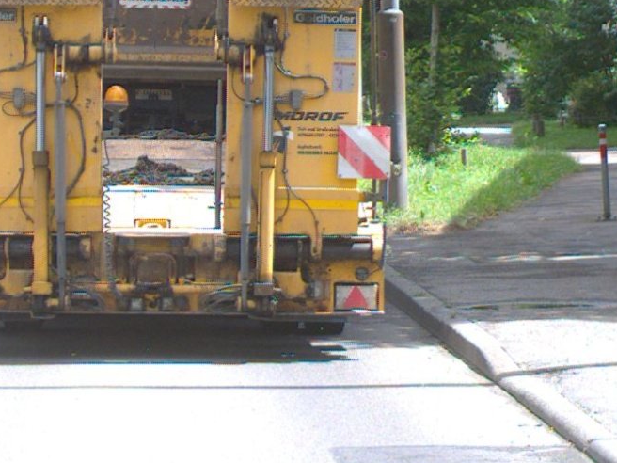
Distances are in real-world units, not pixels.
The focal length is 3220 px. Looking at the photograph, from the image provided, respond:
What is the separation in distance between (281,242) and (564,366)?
1632mm

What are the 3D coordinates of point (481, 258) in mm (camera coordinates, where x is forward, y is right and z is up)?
(25691, 1369, -214)

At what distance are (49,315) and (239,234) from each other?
1.11 m

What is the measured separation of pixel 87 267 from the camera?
1698cm

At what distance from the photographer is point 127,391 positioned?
16.1 meters

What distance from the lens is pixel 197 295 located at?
17110 mm

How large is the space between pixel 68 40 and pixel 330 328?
2720mm

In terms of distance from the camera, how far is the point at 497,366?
17342 millimetres

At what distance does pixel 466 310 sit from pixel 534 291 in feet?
5.81

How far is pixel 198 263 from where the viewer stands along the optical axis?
17249 mm

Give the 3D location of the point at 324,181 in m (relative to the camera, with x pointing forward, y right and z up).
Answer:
(17.02, 0.09, 0.27)

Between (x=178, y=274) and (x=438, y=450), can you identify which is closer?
(x=438, y=450)

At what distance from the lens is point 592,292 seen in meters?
21.3

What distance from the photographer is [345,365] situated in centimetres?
1767

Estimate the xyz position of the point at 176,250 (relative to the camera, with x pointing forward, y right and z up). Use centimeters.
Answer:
(1716, -70, -10)

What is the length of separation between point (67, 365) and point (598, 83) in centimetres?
5723

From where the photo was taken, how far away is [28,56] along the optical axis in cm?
1691

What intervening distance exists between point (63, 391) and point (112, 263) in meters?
1.09

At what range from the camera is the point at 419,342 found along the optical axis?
1927cm
